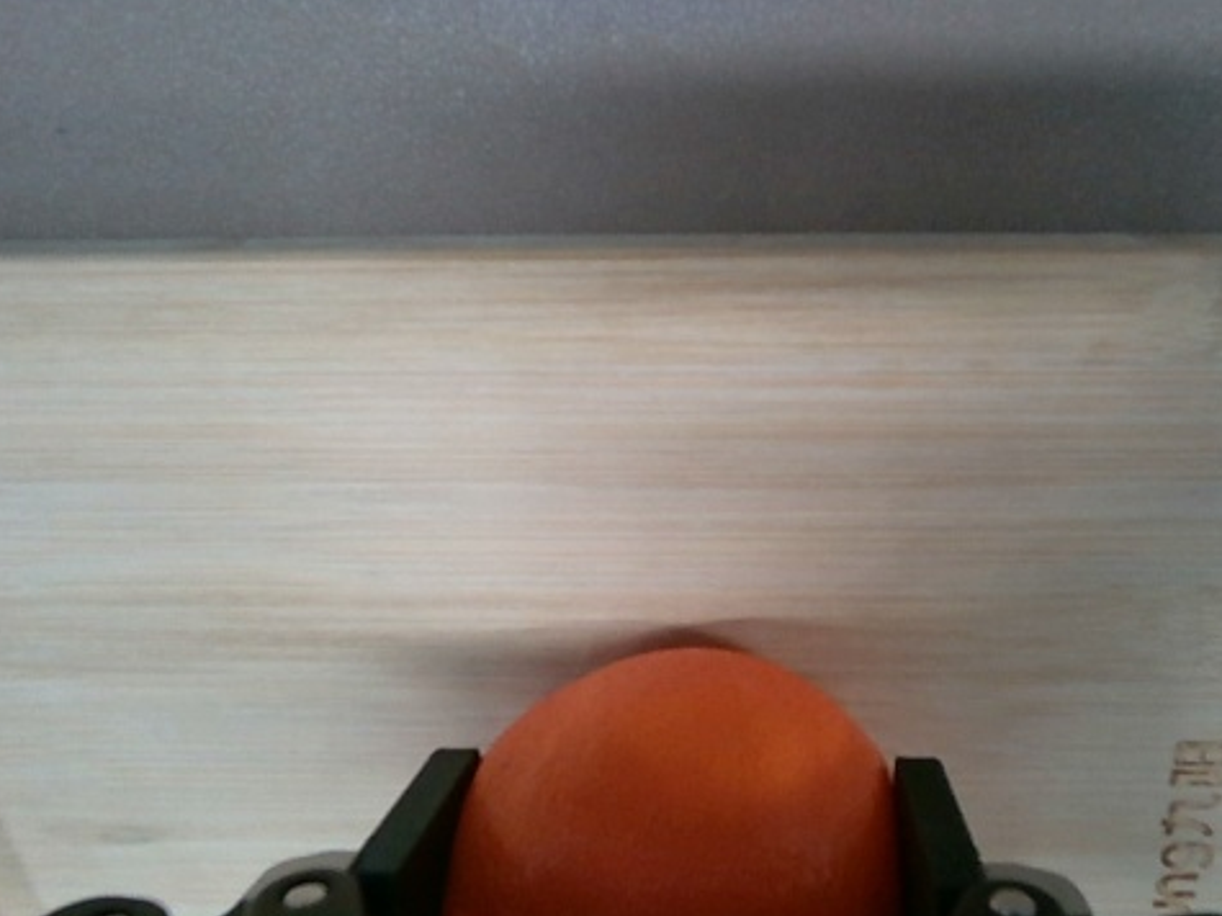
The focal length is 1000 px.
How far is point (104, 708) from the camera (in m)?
0.174
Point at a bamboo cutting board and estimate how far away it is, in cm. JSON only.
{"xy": [273, 515], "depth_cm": 16.0}
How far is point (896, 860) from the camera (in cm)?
14.0
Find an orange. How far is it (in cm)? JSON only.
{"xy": [675, 888], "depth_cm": 12.2}
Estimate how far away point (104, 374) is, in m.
0.152
